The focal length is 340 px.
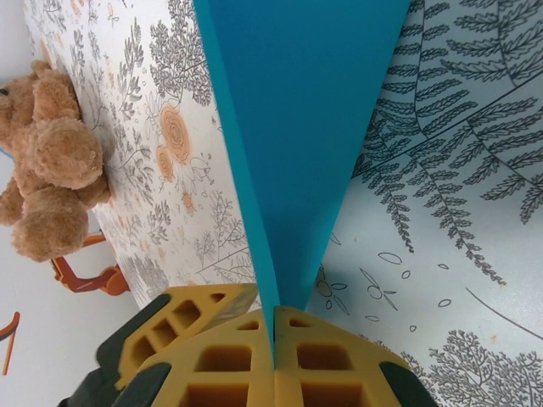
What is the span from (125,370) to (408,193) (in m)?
0.130

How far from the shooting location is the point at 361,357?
0.215 ft

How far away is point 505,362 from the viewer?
10.7 cm

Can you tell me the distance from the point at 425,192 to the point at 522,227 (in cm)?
2.7

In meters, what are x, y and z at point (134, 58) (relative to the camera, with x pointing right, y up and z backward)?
(-0.099, 0.104, -0.239)

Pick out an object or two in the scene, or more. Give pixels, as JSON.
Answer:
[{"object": "paper", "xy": [297, 127]}]

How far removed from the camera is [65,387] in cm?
60.3

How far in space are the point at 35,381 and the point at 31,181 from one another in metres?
0.411

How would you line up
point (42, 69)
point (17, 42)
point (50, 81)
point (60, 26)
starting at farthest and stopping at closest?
point (17, 42) → point (42, 69) → point (50, 81) → point (60, 26)

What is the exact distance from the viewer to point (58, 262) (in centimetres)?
65.3

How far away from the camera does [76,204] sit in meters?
0.376

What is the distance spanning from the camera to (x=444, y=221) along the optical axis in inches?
4.15

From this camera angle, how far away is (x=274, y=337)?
7.4 cm

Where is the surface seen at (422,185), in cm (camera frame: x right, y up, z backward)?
(4.8, 0.6, -10.6)

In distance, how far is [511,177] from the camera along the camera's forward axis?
0.285 feet

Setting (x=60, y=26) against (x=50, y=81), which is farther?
(x=50, y=81)

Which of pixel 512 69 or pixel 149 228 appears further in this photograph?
pixel 149 228

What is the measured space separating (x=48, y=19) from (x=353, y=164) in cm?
43.0
